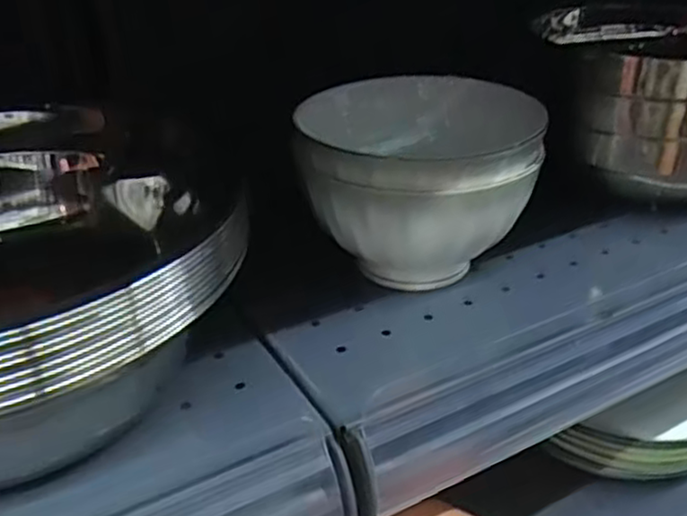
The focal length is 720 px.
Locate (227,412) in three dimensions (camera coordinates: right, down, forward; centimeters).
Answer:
(-4.9, 6.5, 30.3)

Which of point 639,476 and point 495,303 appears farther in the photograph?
point 639,476

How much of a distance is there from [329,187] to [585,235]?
175mm

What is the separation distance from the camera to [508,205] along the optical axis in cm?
34.0

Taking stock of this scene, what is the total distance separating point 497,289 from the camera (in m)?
0.378

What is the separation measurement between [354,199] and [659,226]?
20.9 centimetres

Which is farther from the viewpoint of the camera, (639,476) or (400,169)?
(639,476)

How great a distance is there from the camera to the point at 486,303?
1.204 feet

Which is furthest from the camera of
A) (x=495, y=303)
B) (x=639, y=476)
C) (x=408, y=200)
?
(x=639, y=476)

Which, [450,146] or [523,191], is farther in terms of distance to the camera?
[450,146]

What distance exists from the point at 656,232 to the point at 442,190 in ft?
0.594

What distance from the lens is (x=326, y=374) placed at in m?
0.322

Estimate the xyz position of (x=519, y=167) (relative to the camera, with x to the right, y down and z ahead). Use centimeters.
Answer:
(8.2, -4.2, 33.5)

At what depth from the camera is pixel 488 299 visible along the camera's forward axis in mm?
369

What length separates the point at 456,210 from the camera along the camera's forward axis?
0.327 metres

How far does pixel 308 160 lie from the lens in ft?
1.140

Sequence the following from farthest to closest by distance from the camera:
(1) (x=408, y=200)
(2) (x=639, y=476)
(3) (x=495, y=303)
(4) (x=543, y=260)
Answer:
(2) (x=639, y=476) > (4) (x=543, y=260) > (3) (x=495, y=303) > (1) (x=408, y=200)

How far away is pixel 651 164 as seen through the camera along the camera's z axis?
440 mm

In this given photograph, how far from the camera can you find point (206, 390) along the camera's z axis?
313mm

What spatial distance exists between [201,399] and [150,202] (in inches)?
3.53

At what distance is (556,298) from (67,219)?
0.245 m

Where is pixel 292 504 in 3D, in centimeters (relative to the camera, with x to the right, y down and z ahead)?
(-2.0, 9.9, 28.9)

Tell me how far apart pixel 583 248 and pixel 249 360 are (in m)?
0.206
